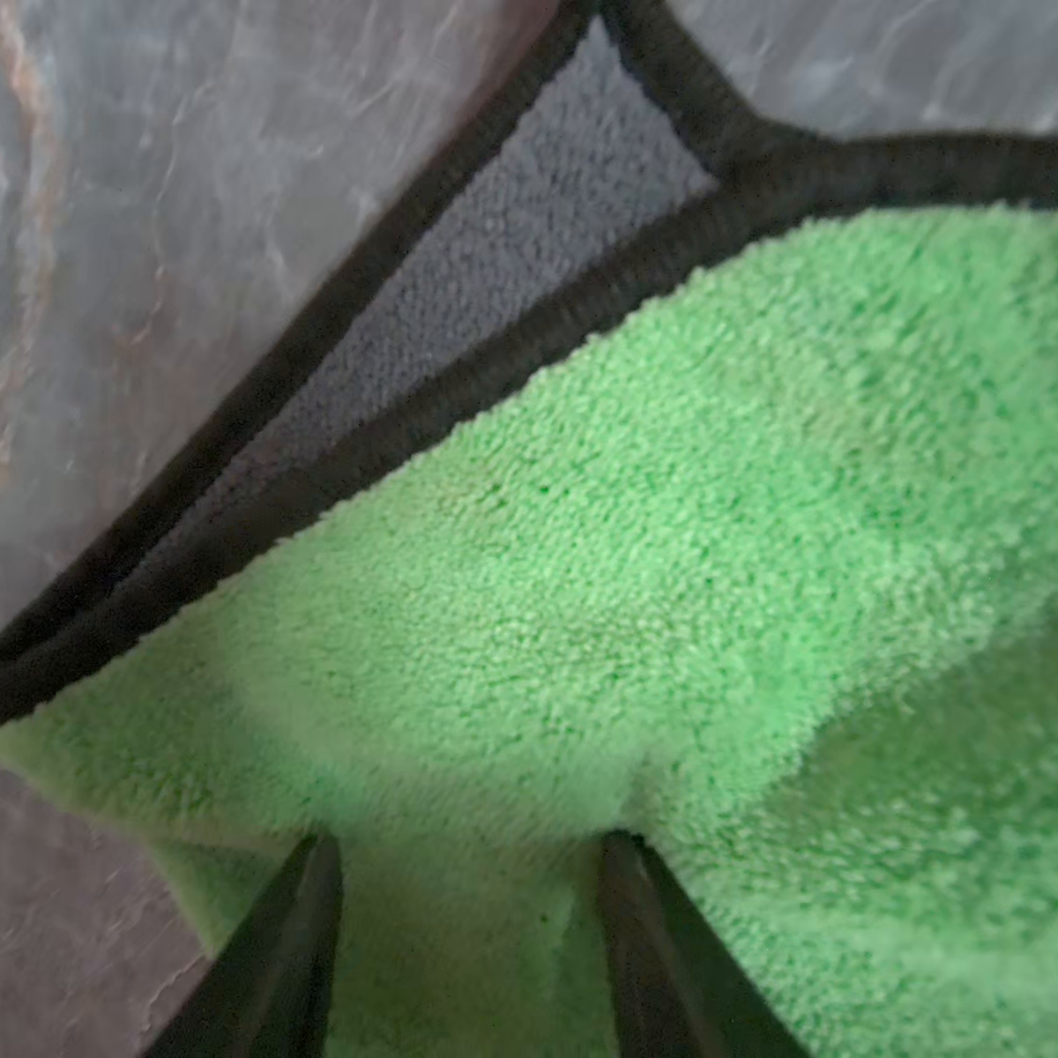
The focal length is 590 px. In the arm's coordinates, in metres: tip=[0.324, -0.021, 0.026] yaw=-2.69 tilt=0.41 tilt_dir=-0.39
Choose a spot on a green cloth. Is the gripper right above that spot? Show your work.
Green cloth: at (851, 592)
Going straight down, the gripper lands at: (498, 796)
Error right in the image ≈ 0.047 m
Error up in the image ≈ 0.046 m
Image right, in the arm's axes = (cos(yaw), sin(yaw)) = (cos(-2.69), sin(-2.69)) = (-0.900, -0.436)
Image up, in the arm's axes = (-sin(yaw), cos(yaw)) = (0.436, -0.900)
Move = error right × image right + error up × image up = 0.047 × (-0.900, -0.436) + 0.046 × (0.436, -0.900) = (-0.022, -0.062) m
Target = tip + move = (0.324, -0.021) + (-0.022, -0.062) = (0.302, -0.083) m
Distance to move = √((-0.022)² + (-0.062)²) = 0.066 m
Lined up (within 0.02 m)? 0.066 ≥ 0.02, so no
